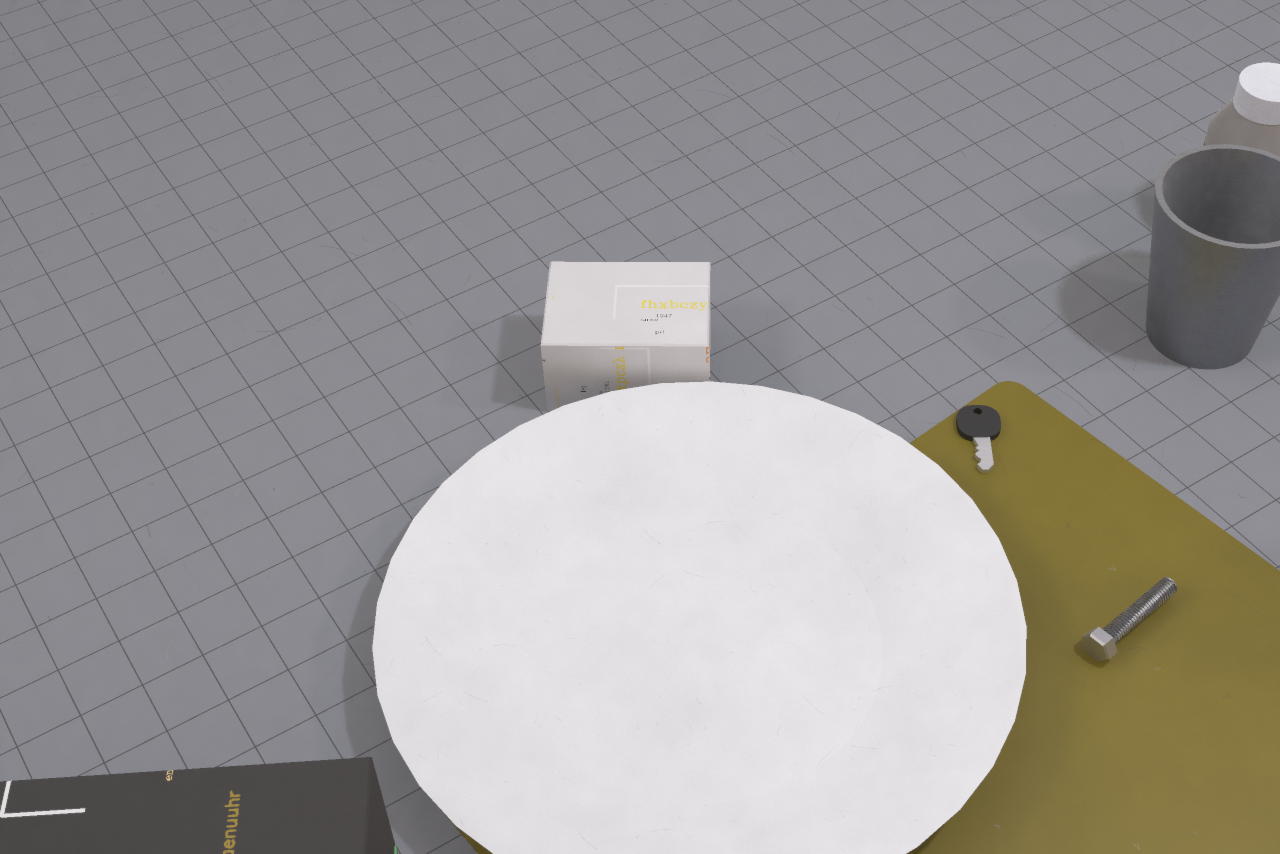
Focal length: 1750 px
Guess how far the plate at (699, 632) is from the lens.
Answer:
71.4 cm
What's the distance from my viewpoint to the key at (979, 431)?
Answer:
78.4 cm
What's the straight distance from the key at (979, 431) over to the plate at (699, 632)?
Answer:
16.7 cm
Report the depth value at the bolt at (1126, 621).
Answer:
70.4 cm
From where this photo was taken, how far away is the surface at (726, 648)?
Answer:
70.8 cm
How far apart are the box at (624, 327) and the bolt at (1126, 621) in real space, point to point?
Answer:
24.8 cm
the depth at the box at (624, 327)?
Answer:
78.0 cm
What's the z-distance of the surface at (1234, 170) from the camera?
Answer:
79.5 cm
